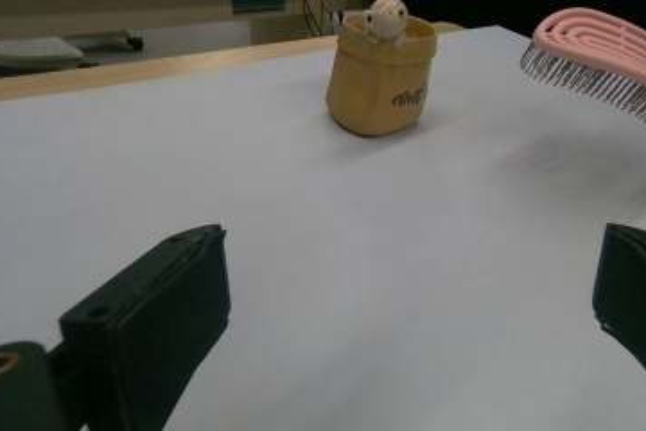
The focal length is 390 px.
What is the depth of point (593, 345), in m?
0.197
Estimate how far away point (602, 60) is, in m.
0.250
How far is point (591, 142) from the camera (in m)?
0.368
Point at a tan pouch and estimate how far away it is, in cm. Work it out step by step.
Pixel: (379, 76)
Edges: (335, 58), (428, 78)
Size in the image = √((428 − 335)² + (78 − 58)²) = 95 px
Physical size ≈ 7.5 cm
Depth = focal length × physical size ÷ size in the image = 390 × 7.5 ÷ 95 = 30.8 cm
